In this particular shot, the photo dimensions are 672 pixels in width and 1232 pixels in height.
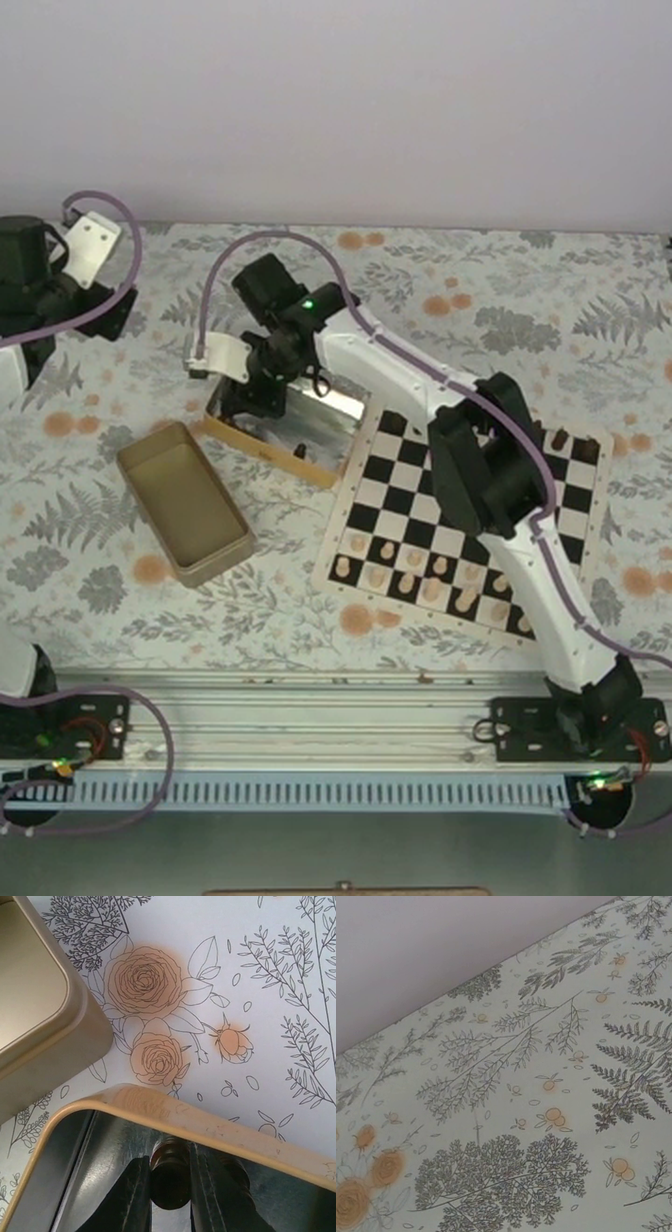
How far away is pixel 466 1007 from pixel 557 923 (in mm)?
126

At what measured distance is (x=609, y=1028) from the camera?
12.86 inches

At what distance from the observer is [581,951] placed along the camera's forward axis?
0.373 meters

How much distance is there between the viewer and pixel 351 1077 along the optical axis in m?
0.388

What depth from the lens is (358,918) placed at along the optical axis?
33.4 centimetres

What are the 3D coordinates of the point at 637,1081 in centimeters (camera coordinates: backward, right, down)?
(-29.8, 9.7, 1.3)

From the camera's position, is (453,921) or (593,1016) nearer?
(593,1016)

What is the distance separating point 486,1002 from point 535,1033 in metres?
0.063

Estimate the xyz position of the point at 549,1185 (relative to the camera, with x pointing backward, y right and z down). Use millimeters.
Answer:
(-283, 31, 83)

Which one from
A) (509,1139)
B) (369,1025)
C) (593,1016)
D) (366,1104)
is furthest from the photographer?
(369,1025)

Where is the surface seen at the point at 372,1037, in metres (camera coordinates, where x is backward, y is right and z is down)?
(-0.405, -0.131, -0.026)

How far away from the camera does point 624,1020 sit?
326 millimetres

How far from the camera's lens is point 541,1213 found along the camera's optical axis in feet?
0.905

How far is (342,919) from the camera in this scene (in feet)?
1.079

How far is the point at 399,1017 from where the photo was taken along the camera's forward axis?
16.56 inches

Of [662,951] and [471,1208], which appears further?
[662,951]

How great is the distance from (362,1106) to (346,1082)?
36 millimetres

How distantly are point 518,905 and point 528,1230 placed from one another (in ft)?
0.913

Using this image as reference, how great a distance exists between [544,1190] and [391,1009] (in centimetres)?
23.8

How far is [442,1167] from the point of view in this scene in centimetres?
31.4

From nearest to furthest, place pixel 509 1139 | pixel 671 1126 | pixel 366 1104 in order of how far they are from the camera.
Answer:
pixel 671 1126 → pixel 509 1139 → pixel 366 1104

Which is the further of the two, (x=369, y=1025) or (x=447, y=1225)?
(x=369, y=1025)

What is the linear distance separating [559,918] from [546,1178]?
0.254m
